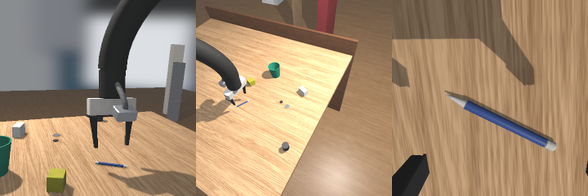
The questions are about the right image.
Between the point at (x=447, y=180) and the point at (x=478, y=38), which is at greater depth? Tell me briefly. Answer: The point at (x=447, y=180) sits farther back.
If I'm looking through this camera, how far away is the pen at (x=505, y=123)? (in metres) Tell me briefly. Answer: The pen at (x=505, y=123) sits about 0.146 m away.
Calculate the distance from the point at (x=470, y=160) to the pen at (x=505, y=123). (in metres) Tell me briefly. Answer: 0.043 m or so.
Checking: how far is the point at (x=497, y=84) from the point at (x=563, y=163)? (in metres) Tell me briefly. Answer: 0.083 m
Say the depth of the point at (x=470, y=160). (in metres) Tell me briefly. Answer: About 0.162 m from the camera.
Distance, the point at (x=463, y=172) to the point at (x=466, y=65)? (in metres) Tell me briefly. Answer: Roughly 0.085 m in a straight line.
does the point at (x=497, y=84) exceed 0.07 m in distance from the camera
Reply YES or NO. Answer: YES
